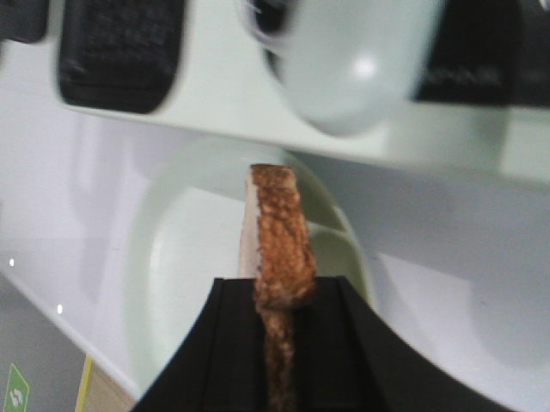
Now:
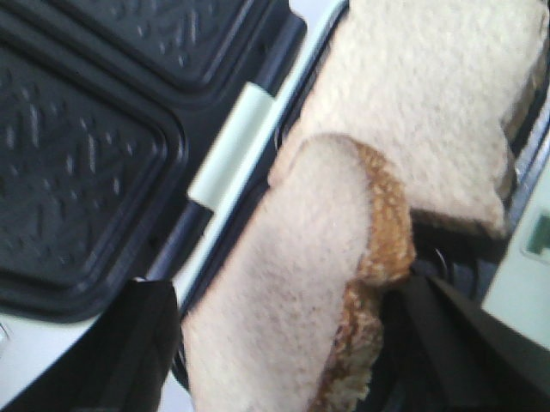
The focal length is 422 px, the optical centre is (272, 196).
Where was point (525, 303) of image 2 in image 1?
out of view
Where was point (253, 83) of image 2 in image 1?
out of view
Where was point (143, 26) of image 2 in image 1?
out of view
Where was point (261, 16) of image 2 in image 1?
out of view
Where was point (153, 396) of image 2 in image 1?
on the gripper
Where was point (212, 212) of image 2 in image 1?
out of view
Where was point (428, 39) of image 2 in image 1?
out of view
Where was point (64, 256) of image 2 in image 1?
out of view
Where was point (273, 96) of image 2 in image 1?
out of view
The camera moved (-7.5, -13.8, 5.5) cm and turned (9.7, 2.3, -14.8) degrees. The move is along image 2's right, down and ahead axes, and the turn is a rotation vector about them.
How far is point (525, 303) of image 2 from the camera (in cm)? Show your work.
Match in image 1: out of view, so can't triangulate
Estimated depth ≈ 14.1 cm
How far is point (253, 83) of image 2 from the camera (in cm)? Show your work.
Match in image 1: out of view, so can't triangulate
Estimated depth ≈ 24.4 cm
